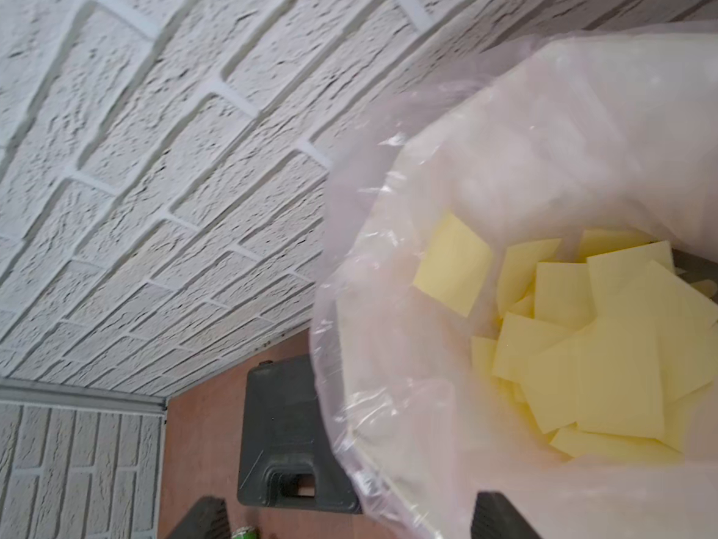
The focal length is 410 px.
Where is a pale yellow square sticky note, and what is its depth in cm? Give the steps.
Position in the image: (565, 308)
Opposite edges: (563, 326), (566, 263)
Size in the image = √((566 - 563)² + (326 - 263)²) = 63 px
True size ≈ 4.6 cm
Depth = focal length × true size / size in the image = 410 × 4.6 / 63 = 29.9 cm
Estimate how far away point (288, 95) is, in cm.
34.5
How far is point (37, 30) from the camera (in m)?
0.28
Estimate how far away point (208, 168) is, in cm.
40.2
